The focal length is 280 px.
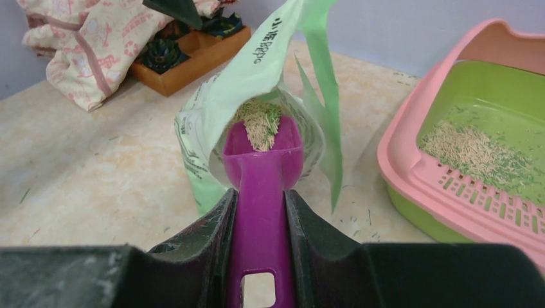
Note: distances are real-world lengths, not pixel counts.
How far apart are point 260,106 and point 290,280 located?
146mm

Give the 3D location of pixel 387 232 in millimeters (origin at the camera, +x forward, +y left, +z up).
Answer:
(361, -150, -100)

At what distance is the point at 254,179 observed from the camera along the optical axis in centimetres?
13.3

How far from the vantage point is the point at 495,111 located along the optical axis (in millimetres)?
496

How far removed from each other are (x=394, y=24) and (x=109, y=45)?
1.904 feet

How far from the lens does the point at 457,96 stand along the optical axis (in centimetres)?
51.2

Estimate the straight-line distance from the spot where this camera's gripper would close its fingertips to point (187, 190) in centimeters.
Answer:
29.1

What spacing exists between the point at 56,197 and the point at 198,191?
0.812ft

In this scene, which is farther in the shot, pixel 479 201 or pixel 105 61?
pixel 105 61

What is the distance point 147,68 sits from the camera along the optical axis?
54.4cm

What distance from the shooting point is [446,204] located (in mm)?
282

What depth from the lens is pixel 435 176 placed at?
0.984ft

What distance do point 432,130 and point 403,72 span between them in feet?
0.706

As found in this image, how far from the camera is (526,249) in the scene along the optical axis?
248mm

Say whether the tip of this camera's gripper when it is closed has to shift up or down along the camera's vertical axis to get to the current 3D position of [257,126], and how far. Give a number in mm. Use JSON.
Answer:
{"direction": "up", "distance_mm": 42}

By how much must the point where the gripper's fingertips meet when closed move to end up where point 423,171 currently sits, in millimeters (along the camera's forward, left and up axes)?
(154, -169, 3)

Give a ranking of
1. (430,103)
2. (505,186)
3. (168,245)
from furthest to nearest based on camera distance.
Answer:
(505,186) > (430,103) > (168,245)

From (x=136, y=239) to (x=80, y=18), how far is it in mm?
467

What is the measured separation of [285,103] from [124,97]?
479 millimetres

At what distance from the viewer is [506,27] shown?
40.6 centimetres

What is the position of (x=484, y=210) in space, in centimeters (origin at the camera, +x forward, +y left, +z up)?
(27.4, -21.1, -5.4)

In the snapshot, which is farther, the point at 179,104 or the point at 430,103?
the point at 179,104

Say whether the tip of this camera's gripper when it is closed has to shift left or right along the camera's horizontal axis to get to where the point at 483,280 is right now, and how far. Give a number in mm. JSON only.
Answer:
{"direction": "right", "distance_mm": 28}

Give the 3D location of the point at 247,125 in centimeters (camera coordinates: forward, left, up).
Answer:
(20.5, 1.8, 2.2)

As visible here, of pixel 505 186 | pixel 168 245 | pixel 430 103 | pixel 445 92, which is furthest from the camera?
pixel 445 92

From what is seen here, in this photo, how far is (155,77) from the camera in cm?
53.5
